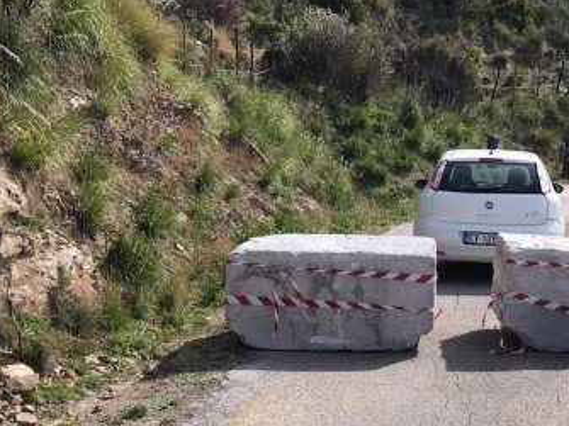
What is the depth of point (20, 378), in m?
6.42
